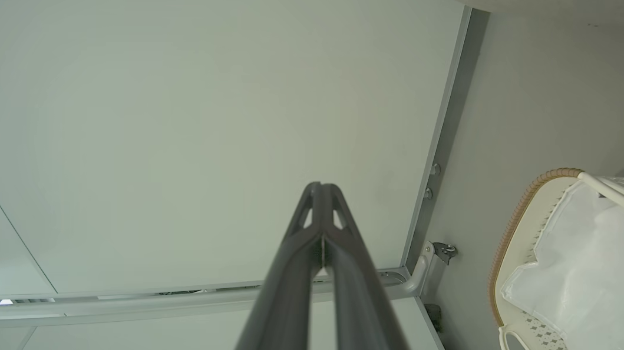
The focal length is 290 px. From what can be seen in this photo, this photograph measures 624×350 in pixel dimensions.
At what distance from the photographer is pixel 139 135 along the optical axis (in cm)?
68.2

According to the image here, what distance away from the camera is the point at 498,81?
2.155 feet

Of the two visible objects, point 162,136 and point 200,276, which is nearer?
point 162,136

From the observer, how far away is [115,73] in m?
0.613

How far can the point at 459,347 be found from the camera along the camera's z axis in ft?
2.603

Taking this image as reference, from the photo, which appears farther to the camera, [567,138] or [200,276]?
[200,276]

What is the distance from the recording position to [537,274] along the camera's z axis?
440mm

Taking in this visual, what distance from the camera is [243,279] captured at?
0.967 metres

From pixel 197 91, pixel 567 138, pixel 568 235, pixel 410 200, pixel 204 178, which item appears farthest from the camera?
pixel 410 200

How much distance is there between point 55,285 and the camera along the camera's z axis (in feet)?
2.881

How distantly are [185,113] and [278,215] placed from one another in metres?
0.368

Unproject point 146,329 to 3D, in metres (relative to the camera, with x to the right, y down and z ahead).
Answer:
(-0.493, 0.460, 0.823)

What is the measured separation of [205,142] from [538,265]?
0.717m

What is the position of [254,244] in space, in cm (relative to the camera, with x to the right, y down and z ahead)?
(-18.1, 21.7, 89.4)

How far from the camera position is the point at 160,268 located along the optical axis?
0.894 metres

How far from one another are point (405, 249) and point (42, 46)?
43.06 inches

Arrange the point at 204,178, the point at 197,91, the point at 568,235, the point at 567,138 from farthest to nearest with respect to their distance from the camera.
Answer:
1. the point at 204,178
2. the point at 197,91
3. the point at 567,138
4. the point at 568,235

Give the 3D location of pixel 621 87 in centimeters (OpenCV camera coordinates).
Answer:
(45.0, -12.8, 40.0)

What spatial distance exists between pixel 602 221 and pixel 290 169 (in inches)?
24.27

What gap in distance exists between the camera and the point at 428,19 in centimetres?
62.9

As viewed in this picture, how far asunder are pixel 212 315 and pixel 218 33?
2.591 feet

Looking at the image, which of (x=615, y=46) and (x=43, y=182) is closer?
(x=615, y=46)

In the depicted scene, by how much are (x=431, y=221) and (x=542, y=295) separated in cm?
52.9
